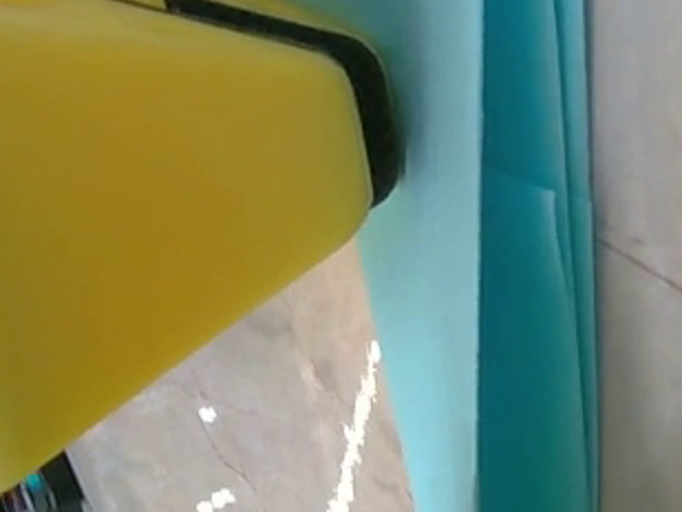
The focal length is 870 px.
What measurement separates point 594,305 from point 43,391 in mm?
42

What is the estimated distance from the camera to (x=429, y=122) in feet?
0.260

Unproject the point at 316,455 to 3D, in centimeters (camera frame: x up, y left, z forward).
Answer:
(-3.0, 0.4, 12.9)

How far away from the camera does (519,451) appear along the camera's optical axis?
0.251 feet

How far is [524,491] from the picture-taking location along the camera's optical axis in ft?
0.253

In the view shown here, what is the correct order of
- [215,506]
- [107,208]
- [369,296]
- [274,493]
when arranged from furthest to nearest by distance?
1. [215,506]
2. [274,493]
3. [369,296]
4. [107,208]

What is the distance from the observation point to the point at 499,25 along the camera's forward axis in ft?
0.224

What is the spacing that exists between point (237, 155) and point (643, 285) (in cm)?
3.3

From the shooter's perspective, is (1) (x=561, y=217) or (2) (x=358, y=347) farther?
(2) (x=358, y=347)

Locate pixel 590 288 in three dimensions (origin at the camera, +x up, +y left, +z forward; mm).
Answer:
(-3, -20, 68)

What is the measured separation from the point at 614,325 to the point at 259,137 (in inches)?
1.26

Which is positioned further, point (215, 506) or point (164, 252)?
point (215, 506)

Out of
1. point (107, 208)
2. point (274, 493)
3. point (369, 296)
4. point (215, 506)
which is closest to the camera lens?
point (107, 208)

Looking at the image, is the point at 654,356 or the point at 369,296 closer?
the point at 654,356

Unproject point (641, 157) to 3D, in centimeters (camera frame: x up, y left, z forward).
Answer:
(0.7, -2.2, 6.3)

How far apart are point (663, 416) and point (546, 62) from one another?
2.9cm

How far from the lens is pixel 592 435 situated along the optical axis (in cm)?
7.2

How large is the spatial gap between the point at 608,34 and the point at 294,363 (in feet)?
0.252

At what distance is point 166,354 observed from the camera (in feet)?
0.223

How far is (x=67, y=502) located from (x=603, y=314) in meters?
0.318

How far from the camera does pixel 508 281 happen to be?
7.3 centimetres

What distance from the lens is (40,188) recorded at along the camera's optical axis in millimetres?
61

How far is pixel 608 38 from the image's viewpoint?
6.3 centimetres
